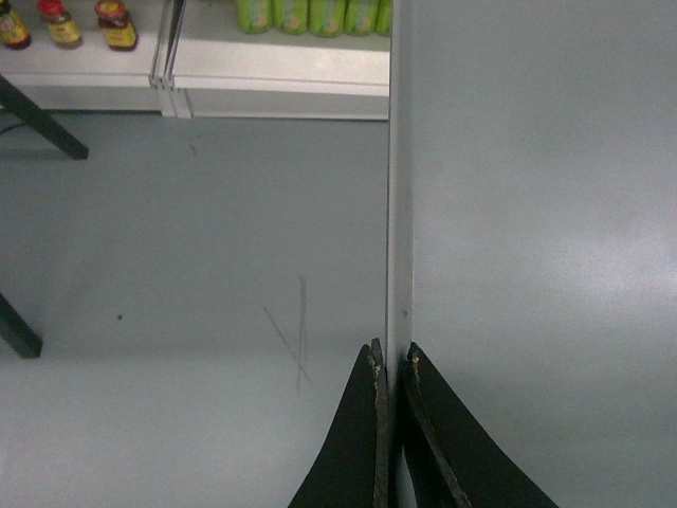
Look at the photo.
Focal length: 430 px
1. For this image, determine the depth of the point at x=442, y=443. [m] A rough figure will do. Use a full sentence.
The camera is separated from the point at x=442, y=443 by 0.07 m.
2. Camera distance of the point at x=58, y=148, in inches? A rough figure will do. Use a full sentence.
The range from the camera to the point at x=58, y=148 is 45 in.
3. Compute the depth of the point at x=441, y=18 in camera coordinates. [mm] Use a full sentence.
The point at x=441, y=18 appears at a camera distance of 129 mm.
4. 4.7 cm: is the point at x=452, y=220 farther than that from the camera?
yes
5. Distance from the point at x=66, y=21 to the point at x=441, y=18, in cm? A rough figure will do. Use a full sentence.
The distance of the point at x=441, y=18 from the point at x=66, y=21 is about 125 cm.
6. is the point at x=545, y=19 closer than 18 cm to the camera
yes
